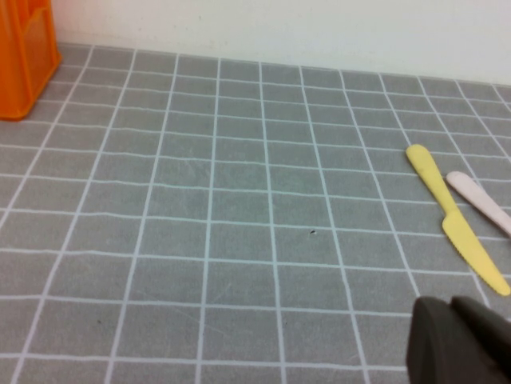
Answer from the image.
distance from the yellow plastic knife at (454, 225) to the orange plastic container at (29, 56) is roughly 39.0 centimeters
